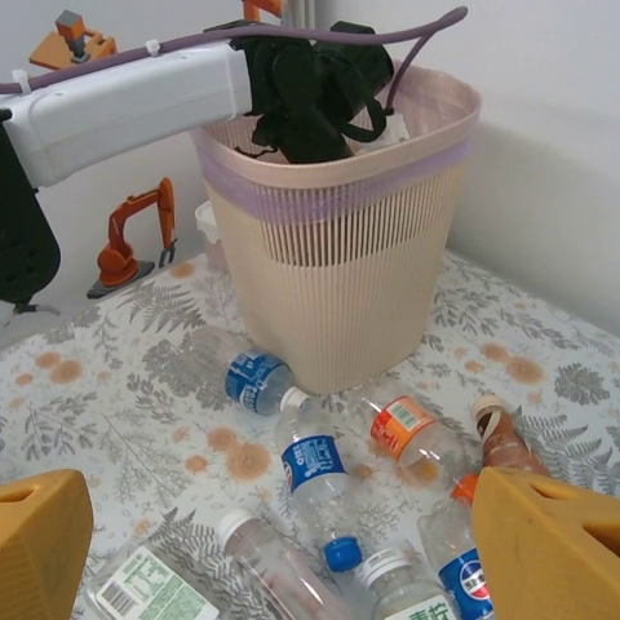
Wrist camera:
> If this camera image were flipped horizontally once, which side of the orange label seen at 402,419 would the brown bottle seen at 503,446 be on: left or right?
Left
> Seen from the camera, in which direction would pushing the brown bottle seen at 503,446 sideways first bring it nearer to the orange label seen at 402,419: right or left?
Left
